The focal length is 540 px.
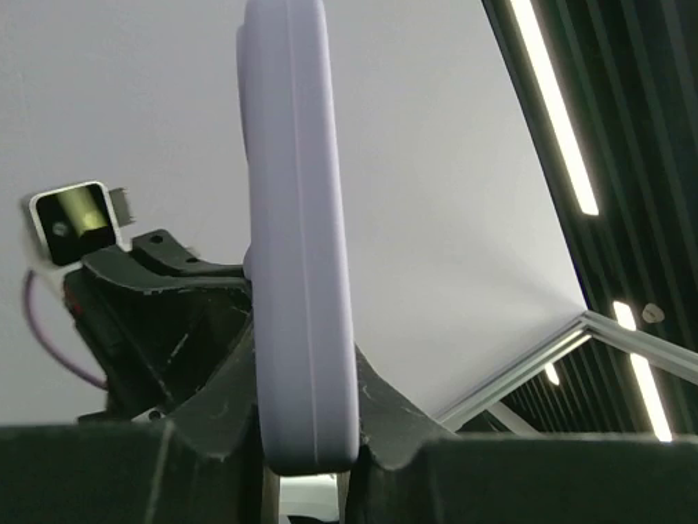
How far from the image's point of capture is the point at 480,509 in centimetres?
3.9

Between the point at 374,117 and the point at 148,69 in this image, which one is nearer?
the point at 148,69

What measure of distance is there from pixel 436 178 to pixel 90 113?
0.495 m

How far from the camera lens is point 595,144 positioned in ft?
7.972

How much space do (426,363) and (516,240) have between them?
0.254m

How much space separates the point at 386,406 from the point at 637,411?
13.179 ft

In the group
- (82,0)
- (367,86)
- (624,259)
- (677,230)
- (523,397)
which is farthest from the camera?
(523,397)

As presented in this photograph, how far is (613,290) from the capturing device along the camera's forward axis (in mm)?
2880

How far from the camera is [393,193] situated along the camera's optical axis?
817 millimetres

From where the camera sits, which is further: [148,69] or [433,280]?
[433,280]

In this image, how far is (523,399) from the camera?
4.685 m

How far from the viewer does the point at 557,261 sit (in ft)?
3.128

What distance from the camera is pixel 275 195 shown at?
8.3 centimetres

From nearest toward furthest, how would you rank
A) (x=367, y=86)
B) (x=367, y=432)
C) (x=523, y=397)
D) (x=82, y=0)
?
(x=367, y=432), (x=82, y=0), (x=367, y=86), (x=523, y=397)

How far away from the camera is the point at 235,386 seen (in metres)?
0.096

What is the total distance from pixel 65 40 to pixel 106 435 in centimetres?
74.1

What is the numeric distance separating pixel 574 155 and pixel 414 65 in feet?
6.688

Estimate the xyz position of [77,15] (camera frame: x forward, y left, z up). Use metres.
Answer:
(0.633, 0.328, 0.299)

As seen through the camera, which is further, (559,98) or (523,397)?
(523,397)

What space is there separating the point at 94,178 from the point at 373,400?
0.687 metres

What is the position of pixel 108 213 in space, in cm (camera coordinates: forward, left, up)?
(31.1, 14.3, 2.9)

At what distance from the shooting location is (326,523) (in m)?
0.504

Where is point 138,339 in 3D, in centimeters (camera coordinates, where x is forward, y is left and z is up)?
(25.0, 10.0, -3.7)
